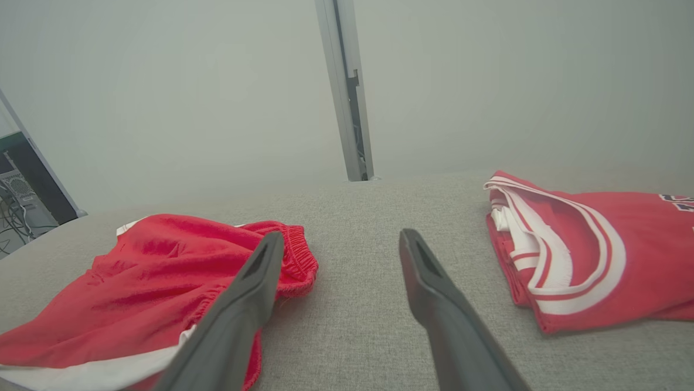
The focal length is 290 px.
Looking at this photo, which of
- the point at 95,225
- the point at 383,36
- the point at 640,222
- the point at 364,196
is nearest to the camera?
the point at 640,222

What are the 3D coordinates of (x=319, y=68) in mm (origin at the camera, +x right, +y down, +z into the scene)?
(-59, -277, 629)

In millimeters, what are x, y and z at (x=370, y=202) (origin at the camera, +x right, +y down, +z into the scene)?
(30, 9, 378)

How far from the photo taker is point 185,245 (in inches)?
10.64

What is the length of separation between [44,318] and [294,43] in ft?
1.95

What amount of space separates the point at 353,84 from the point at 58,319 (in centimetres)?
60.6

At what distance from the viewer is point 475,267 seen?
24.5 centimetres

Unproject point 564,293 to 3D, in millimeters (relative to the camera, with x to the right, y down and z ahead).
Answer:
(132, 59, 179)

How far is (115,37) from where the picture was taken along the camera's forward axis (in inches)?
25.37

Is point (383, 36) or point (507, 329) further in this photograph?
point (383, 36)

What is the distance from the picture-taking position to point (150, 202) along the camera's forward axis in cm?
87.7

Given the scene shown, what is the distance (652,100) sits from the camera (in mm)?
568

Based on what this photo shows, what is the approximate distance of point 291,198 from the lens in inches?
17.08

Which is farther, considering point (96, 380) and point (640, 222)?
point (640, 222)

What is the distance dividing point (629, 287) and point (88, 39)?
3.380 ft

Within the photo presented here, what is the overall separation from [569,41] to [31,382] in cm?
86.0

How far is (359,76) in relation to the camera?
0.64 meters

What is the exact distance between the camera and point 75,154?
0.83 metres

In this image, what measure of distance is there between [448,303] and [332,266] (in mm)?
203

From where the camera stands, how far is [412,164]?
2.359 ft

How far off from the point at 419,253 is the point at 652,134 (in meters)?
0.81

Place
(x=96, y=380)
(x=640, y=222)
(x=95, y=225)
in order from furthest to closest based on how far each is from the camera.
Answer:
(x=95, y=225) → (x=640, y=222) → (x=96, y=380)

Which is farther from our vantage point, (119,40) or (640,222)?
(119,40)
